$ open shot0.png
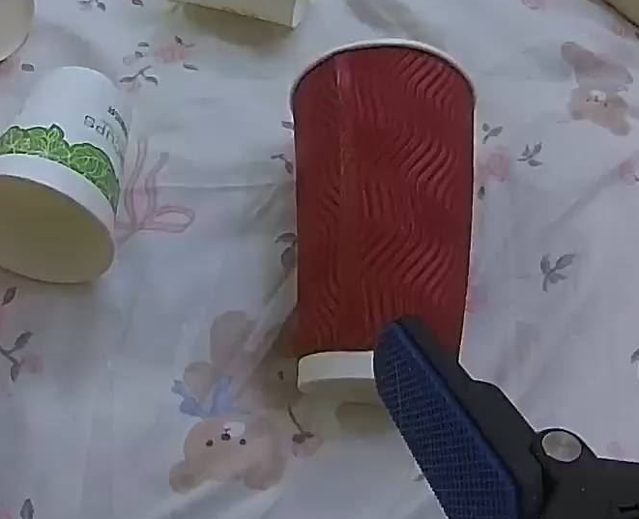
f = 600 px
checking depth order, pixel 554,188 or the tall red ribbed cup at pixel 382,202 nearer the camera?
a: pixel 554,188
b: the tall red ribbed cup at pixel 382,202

b

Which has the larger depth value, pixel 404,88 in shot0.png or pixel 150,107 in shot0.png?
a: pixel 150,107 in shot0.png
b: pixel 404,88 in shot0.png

a

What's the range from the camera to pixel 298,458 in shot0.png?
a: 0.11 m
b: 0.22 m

b

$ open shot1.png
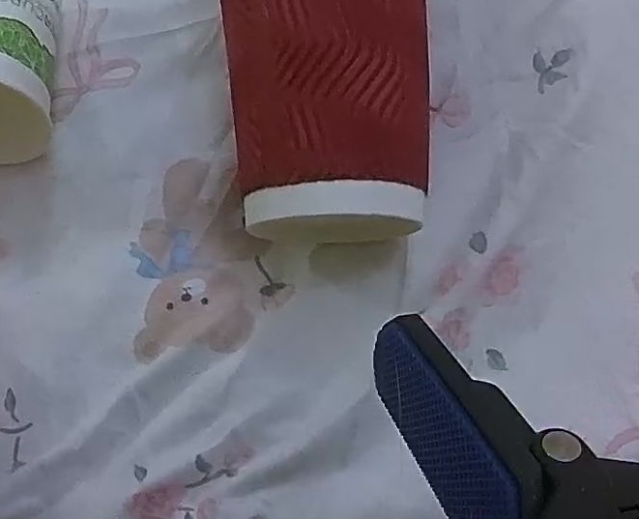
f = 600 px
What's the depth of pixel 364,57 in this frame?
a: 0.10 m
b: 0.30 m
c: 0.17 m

c

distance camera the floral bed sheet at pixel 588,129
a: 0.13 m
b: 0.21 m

b

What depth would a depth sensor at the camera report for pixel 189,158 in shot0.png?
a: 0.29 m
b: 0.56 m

a

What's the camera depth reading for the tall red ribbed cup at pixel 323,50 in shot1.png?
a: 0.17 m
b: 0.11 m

a

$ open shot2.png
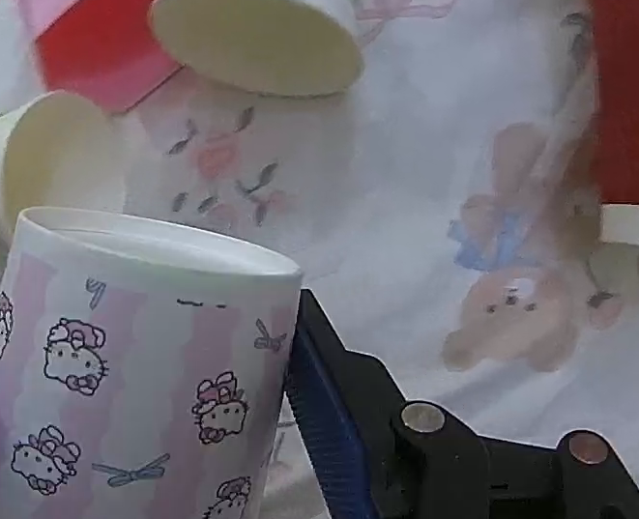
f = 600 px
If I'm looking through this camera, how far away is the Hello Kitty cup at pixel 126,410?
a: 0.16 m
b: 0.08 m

b

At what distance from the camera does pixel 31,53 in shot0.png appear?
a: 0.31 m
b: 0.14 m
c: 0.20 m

a

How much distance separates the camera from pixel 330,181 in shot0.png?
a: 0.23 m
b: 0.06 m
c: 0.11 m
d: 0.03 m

a

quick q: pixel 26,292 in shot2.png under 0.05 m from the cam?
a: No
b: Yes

a

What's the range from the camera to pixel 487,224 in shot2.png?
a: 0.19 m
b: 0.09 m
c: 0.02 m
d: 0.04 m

a

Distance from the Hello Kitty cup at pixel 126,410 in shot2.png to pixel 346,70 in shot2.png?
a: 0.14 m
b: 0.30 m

a

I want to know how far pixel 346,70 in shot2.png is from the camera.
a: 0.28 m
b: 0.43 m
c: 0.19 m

c

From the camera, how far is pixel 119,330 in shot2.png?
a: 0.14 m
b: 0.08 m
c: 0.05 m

b

